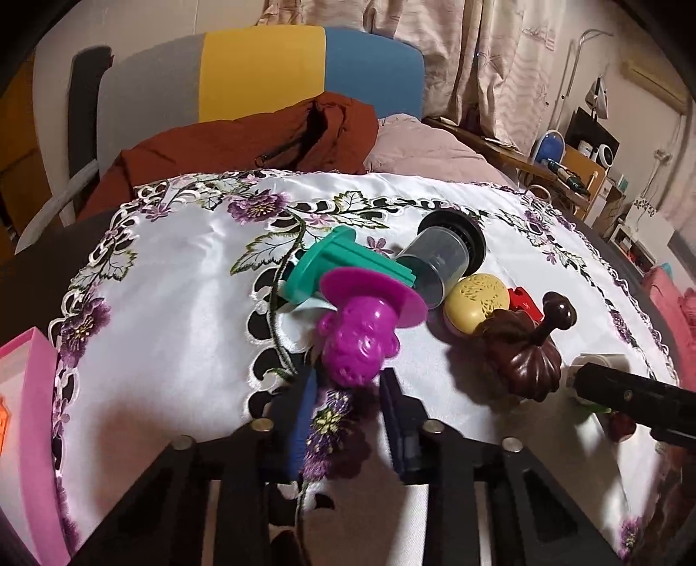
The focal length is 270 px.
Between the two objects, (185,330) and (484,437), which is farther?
(185,330)

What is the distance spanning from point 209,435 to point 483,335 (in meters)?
0.16

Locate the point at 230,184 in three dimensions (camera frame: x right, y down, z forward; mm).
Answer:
(-139, -145, 278)

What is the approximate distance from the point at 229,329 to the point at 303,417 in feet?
0.29

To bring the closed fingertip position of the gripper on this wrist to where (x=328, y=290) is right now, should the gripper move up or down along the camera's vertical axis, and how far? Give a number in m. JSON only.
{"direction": "up", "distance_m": 0.042}

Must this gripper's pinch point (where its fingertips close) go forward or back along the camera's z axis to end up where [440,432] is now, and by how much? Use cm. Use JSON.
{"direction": "back", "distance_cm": 5.7}

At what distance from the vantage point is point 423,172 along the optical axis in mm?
484

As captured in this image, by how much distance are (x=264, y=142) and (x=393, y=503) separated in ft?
2.03

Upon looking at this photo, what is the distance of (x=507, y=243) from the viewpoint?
284mm

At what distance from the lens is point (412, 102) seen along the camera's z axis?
73.7 centimetres

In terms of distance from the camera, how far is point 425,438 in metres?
0.07

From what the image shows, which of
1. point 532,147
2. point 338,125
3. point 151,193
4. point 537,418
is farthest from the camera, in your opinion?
point 532,147

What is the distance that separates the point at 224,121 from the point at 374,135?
15.26 inches

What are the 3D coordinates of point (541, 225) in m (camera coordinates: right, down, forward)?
(0.348, -0.141, 0.367)

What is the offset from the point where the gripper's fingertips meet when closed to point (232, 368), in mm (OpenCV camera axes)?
(-62, 0, 3)

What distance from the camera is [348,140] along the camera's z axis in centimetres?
48.9

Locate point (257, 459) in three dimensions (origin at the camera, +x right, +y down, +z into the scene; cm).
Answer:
(-2.4, 4.3, 6.2)

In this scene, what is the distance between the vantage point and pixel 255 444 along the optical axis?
0.219 ft

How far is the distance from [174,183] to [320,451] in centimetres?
32.8

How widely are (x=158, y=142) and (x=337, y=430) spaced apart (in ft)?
2.33

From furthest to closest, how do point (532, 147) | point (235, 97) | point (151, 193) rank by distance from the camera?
1. point (532, 147)
2. point (235, 97)
3. point (151, 193)

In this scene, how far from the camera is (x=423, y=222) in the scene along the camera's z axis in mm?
197

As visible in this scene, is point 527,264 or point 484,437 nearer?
point 484,437

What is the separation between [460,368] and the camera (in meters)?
0.15

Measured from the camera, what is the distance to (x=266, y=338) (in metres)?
0.15

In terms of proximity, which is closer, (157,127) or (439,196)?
(439,196)

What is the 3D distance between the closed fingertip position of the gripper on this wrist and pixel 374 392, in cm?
1.8
